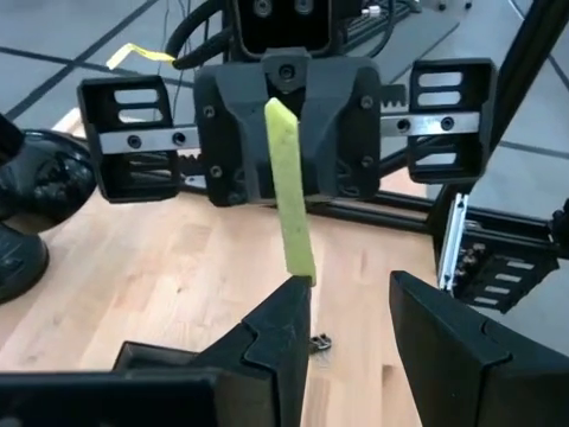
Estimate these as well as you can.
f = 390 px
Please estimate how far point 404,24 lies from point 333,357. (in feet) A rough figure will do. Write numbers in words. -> Four feet.
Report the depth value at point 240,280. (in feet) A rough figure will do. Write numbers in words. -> Two feet.
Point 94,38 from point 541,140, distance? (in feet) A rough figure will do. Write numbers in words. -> Eleven feet.
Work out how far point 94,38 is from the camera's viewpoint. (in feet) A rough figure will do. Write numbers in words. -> Nine feet.
